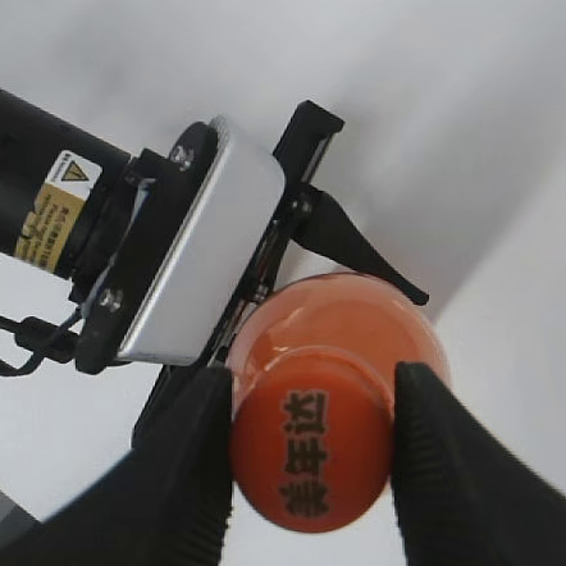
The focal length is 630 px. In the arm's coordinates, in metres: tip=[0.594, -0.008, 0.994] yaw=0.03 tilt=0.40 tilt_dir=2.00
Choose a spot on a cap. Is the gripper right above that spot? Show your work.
Cap: pixel (313, 448)
Going straight down, the gripper lands at: (315, 415)
Gap right in the image ≈ 0.001 m
Gap up in the image ≈ -0.002 m
Image right, in the arm's axes = (cos(yaw), sin(yaw)) = (cos(0.03), sin(0.03)) = (1.000, 0.030)
Image up, in the arm's axes = (-sin(yaw), cos(yaw)) = (-0.030, 1.000)
Move = gap right × image right + gap up × image up = 0.001 × (1.000, 0.030) + (-0.002) × (-0.030, 1.000) = (0.001, -0.002) m
New position = tip + move = (0.594, -0.008) + (0.001, -0.002) = (0.595, -0.010) m
Distance to move = √(0.001² + (-0.002)²) = 0.002 m
Lined up (within 0.02 m)? 0.002 < 0.02, so yes
